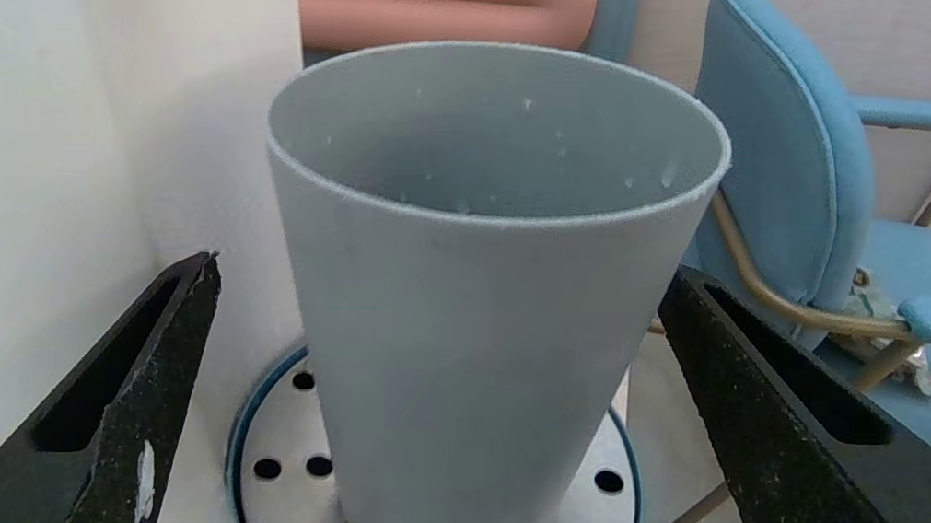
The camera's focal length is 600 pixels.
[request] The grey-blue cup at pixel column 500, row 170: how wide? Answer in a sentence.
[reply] Side to side, the width of the grey-blue cup at pixel column 500, row 170 is about 2.6 inches.
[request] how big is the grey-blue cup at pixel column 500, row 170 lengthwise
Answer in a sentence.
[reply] The true length of the grey-blue cup at pixel column 500, row 170, not its pixel size, is 4.0 inches.
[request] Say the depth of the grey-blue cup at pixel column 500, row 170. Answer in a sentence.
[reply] The grey-blue cup at pixel column 500, row 170 is at a depth of 5.5 inches.
